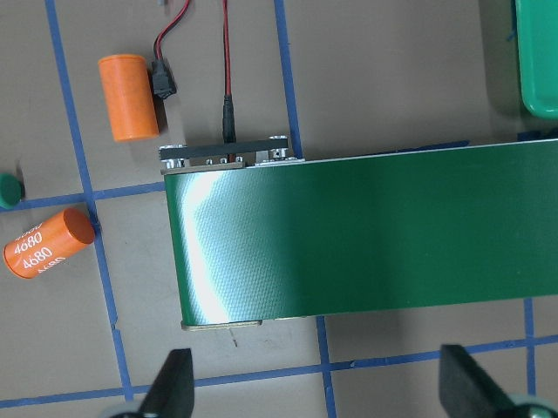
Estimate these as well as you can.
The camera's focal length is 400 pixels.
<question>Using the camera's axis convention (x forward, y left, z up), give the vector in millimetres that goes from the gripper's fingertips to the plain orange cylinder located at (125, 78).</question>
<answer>(235, 165, 186)</answer>
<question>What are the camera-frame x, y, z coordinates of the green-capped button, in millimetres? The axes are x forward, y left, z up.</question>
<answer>(436, 293, 25)</answer>
